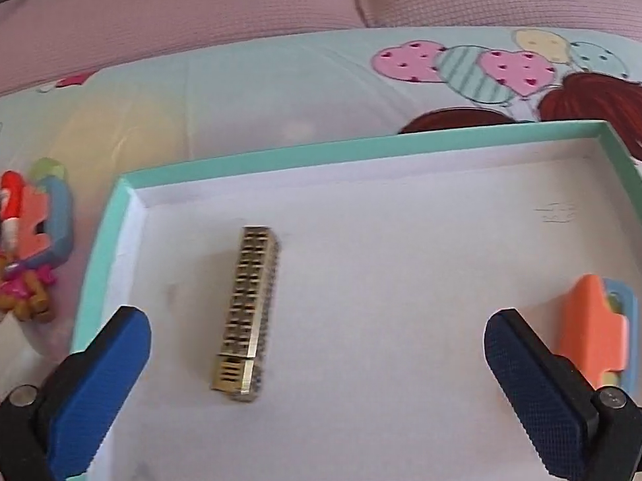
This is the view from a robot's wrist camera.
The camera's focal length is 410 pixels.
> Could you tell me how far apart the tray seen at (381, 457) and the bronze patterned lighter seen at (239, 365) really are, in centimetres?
7.2
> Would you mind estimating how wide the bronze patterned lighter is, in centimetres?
1.8
